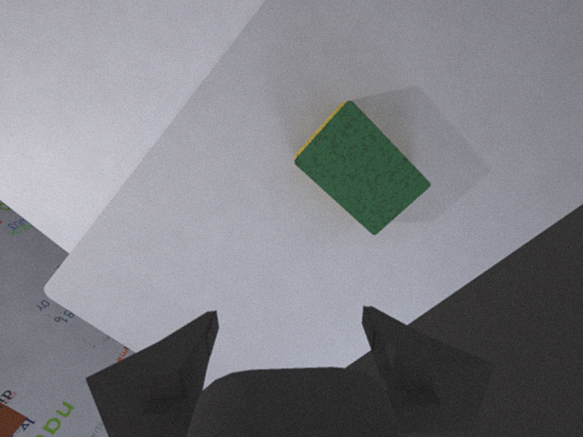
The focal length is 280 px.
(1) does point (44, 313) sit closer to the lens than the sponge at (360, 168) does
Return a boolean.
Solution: False
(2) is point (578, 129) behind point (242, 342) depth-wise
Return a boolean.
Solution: False
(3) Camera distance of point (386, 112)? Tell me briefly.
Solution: 0.256 m.
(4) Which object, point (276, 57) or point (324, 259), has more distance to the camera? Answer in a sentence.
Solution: Point (324, 259) is more distant.
